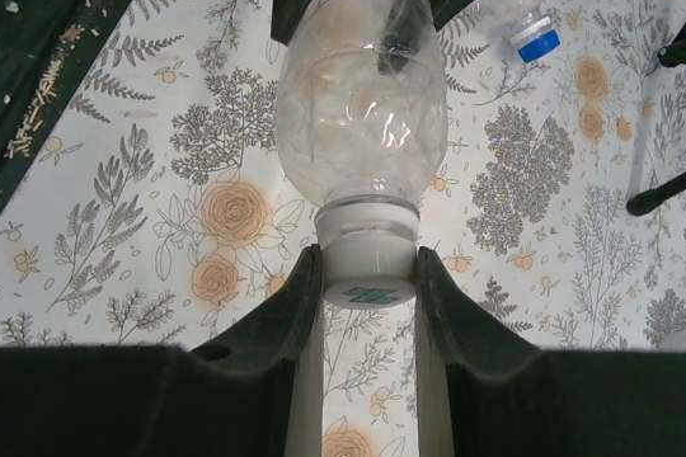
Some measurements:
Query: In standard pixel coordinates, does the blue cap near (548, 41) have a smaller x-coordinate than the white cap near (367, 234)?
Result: no
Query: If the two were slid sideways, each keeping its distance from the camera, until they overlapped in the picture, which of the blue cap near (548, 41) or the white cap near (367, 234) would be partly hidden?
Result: the blue cap
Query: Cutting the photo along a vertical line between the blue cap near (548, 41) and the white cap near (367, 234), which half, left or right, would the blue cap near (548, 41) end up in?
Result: right
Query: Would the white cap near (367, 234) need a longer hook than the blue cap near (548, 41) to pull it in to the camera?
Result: no
